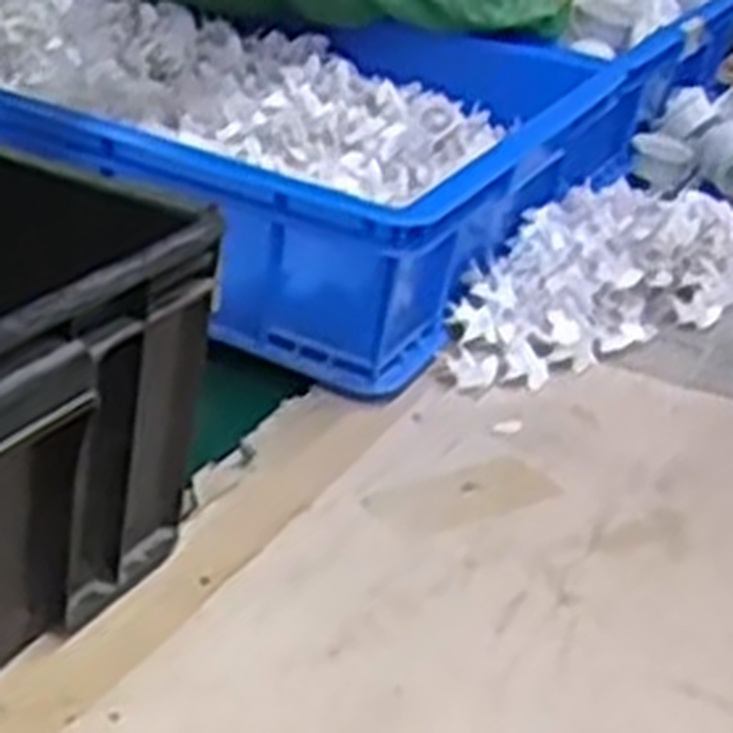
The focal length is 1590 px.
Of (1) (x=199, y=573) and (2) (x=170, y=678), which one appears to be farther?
(1) (x=199, y=573)

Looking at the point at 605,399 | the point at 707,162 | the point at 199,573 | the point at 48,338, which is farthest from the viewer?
the point at 707,162

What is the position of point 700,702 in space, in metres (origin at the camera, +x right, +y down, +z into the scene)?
(0.150, 0.152, 0.727)

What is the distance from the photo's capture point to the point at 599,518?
86.7 cm

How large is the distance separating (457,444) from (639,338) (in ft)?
0.732

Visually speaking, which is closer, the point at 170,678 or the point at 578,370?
the point at 170,678

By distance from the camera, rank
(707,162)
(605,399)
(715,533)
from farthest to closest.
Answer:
1. (707,162)
2. (605,399)
3. (715,533)

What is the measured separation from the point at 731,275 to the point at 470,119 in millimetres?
234

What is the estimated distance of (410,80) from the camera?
4.157 feet

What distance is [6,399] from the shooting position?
23.01 inches

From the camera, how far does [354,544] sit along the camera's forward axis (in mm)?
794

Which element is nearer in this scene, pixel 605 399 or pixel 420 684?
pixel 420 684

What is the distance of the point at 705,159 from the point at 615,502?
0.657 meters

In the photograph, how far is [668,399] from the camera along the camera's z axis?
1.033 meters

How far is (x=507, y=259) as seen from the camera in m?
1.096

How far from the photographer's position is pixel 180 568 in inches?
29.64

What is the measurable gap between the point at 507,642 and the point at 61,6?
26.04 inches

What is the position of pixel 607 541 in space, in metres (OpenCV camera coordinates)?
(0.127, 0.092, 0.847)

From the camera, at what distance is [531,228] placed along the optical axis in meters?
1.149

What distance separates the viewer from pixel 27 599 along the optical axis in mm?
677

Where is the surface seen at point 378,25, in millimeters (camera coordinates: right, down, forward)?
(9, -275, 1277)

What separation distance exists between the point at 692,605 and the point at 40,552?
331 millimetres

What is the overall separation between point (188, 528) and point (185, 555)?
0.078 feet
